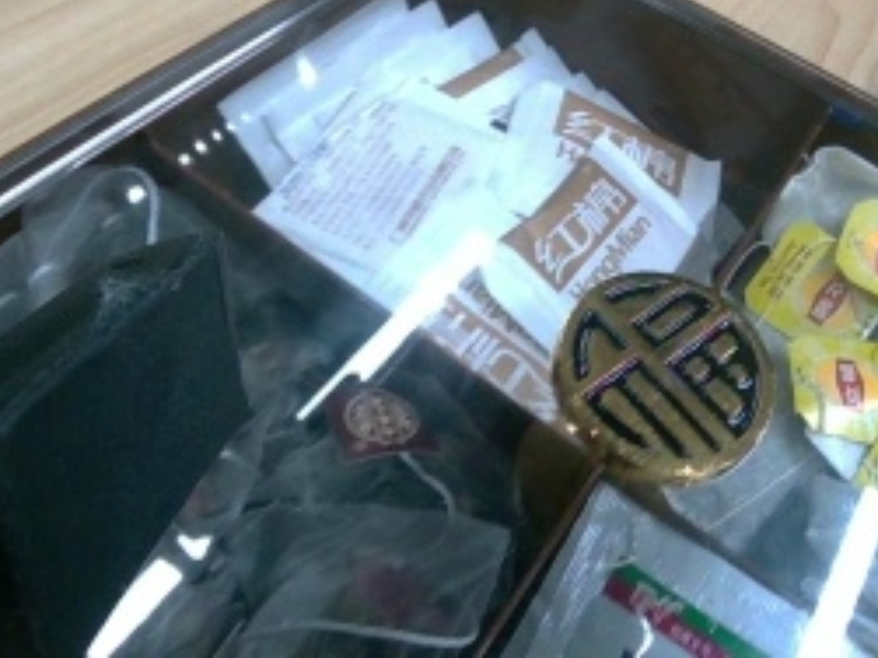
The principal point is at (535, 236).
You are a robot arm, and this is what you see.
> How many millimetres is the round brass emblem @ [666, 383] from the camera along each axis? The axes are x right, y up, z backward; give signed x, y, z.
18, -21, -106
